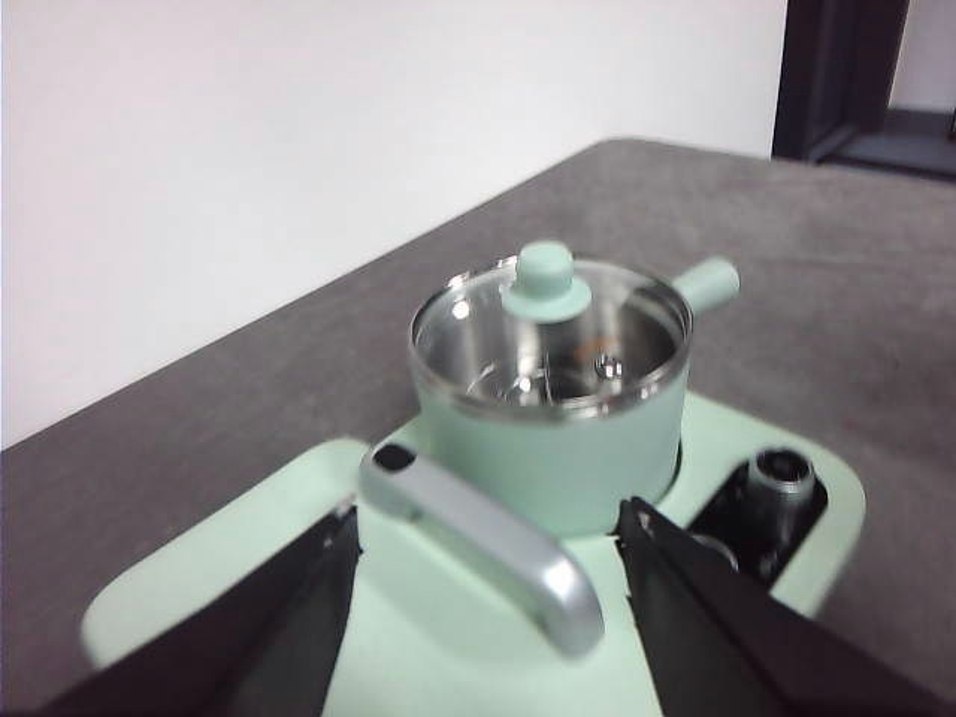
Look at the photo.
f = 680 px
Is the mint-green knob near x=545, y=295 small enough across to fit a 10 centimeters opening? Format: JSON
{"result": true}
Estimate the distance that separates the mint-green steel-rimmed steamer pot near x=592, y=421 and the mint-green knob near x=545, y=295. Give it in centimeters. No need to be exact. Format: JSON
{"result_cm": 8}
